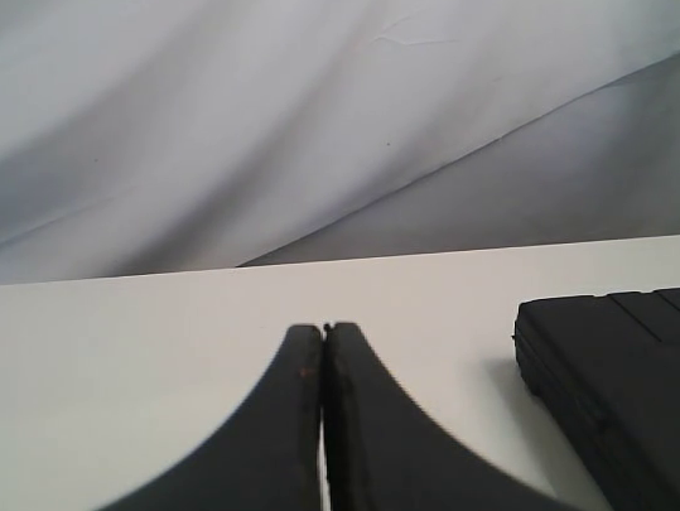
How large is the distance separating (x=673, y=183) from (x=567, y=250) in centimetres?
46.9

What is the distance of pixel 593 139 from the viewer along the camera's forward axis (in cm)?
101.0

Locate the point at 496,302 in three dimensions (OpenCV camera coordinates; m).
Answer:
(0.152, 0.045, 0.616)

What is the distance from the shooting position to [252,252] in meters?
0.979

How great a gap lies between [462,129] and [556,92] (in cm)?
15.6

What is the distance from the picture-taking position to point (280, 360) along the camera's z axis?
10.1cm

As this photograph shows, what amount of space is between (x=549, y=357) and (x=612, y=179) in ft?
2.298

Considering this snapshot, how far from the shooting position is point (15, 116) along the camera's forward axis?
0.832 m

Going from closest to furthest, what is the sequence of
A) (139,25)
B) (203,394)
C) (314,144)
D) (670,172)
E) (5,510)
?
(5,510) → (203,394) → (139,25) → (314,144) → (670,172)

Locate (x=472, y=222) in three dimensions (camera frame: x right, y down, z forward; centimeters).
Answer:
(21.8, -5.5, 103.3)

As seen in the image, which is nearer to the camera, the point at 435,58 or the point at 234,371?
the point at 234,371

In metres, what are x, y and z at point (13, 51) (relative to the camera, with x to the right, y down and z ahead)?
(-0.433, -0.271, 0.805)

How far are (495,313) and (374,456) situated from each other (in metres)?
0.543

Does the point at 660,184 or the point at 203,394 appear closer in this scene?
the point at 203,394

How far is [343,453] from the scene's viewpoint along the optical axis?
0.282ft

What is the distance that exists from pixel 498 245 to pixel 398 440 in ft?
3.339

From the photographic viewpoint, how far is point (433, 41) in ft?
2.951

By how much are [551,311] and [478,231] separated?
1.879ft

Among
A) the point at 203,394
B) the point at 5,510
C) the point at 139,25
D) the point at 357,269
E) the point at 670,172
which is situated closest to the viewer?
the point at 5,510

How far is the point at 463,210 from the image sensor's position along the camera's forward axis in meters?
1.021

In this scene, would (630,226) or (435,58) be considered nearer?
(435,58)

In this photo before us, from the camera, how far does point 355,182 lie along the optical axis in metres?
0.961

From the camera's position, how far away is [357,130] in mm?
929
